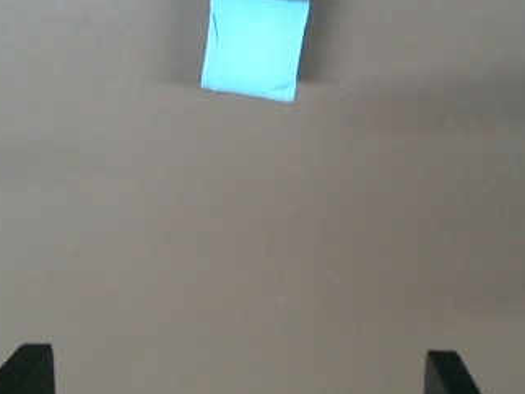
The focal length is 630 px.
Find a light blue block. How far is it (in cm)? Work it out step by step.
Location: (254, 43)
Edges: (208, 33), (301, 47)
Size in the image = √((301 − 208)² + (47 − 33)²) = 94 px
True size ≈ 5.7 cm
Depth = focal length × true size / size in the image = 630 × 5.7 / 94 = 38.2 cm
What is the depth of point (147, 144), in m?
0.461
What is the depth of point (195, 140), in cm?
46.0
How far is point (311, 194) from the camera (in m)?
0.472
